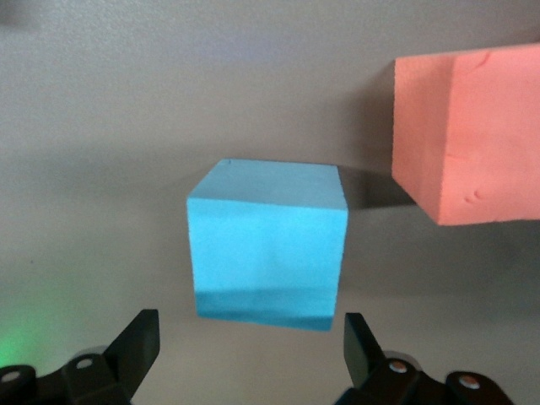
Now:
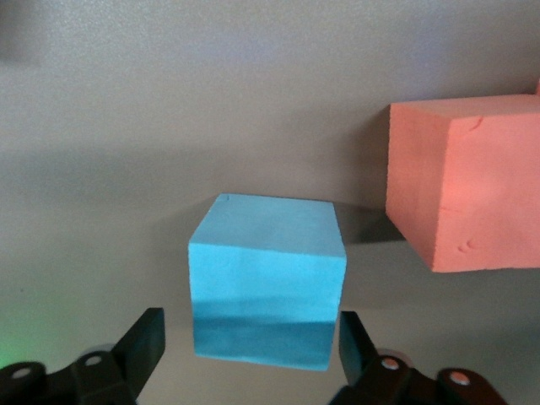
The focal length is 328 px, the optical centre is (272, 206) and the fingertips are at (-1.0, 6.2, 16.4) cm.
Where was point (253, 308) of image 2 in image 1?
[254, 265]
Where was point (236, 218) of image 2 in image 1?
[237, 178]
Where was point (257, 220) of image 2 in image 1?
[258, 180]
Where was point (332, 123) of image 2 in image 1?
[334, 82]
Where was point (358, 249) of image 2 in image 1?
[363, 214]
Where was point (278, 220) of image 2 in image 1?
[280, 180]
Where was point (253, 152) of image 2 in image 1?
[254, 115]
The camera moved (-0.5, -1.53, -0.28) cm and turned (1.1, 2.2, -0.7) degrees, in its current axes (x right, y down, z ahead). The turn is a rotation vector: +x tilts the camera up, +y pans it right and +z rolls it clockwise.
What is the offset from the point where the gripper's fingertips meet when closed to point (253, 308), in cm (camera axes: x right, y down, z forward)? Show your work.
In image 1: (254, 265)
Lens distortion: small
Corrected for the turn = (254, 265) rotated by (-1.1, -2.2, 0.7) degrees = (240, 271)
Parallax in y = 271 - 308 = -37 px
Pixels from centre = 271 - 206 = 65 px
Depth = (focal length * move down - pixels from centre * move ahead) / parallax = (328 * (-1.53) - 65 * (-0.28)) / (-37) = (-501.84 - (-18.2)) / (-37) = -483.64 / (-37) = 13.1 cm
Right of the camera = (x - centre x) * depth / focal length = (253 - 272) * 13.1 / 328 = -0.8 cm
Down from the camera = (y - centre y) * depth / focal length = (308 - 206) * 13.1 / 328 = 4.1 cm
From the fingertips = (right, down, depth) - fingertips = (-0.8, 4.1, 13.1) - (-1.0, 6.2, 16.4) = (0.2, -2.1, -3.3) cm
Between the fingers? no
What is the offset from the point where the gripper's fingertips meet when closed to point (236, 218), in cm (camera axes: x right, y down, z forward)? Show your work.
In image 1: (237, 178)
Lens distortion: small
Corrected for the turn = (237, 178) rotated by (-1.1, -2.2, 0.7) degrees = (225, 184)
Parallax in y = 184 - 218 = -34 px
Pixels from centre = 184 - 206 = -22 px
Depth = (focal length * move down - pixels from centre * move ahead) / parallax = (328 * (-1.53) - (-22) * (-0.28)) / (-34) = (-501.84 - 6.16) / (-34) = -508 / (-34) = 14.9 cm
Right of the camera = (x - centre x) * depth / focal length = (236 - 272) * 14.9 / 328 = -1.6 cm
Down from the camera = (y - centre y) * depth / focal length = (218 - 206) * 14.9 / 328 = 0.5 cm
From the fingertips = (right, down, depth) - fingertips = (-1.6, 0.5, 14.9) - (-1.0, 6.2, 16.4) = (-0.6, -5.7, -1.5) cm
Between the fingers? no
